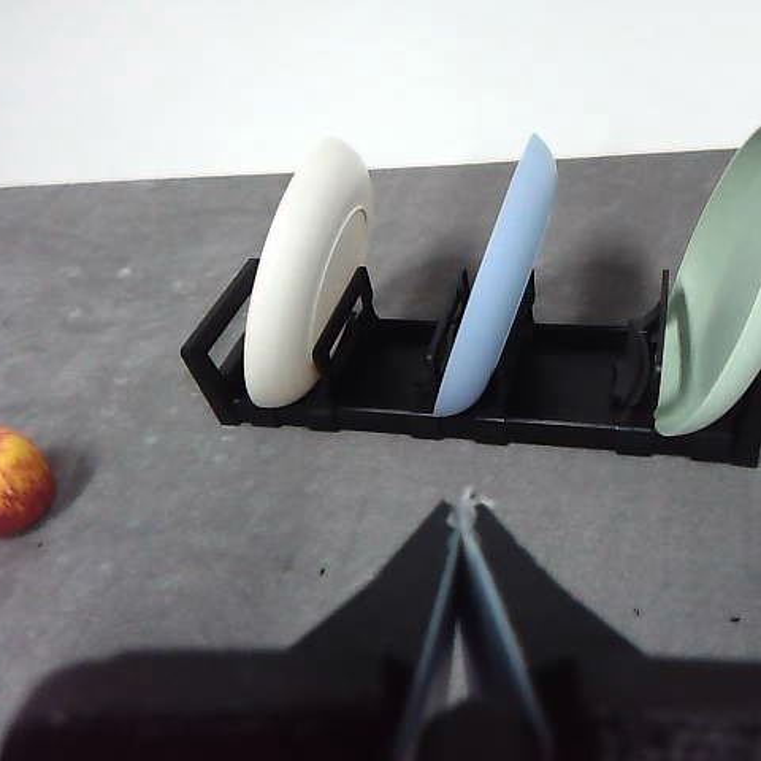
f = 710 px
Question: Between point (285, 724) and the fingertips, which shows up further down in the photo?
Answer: In the photo, point (285, 724) appears further down.

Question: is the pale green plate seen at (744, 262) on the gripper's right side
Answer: Yes

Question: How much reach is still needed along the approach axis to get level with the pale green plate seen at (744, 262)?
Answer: About 336 millimeters along the axis.

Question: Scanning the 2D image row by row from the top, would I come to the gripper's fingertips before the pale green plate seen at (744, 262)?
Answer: No.

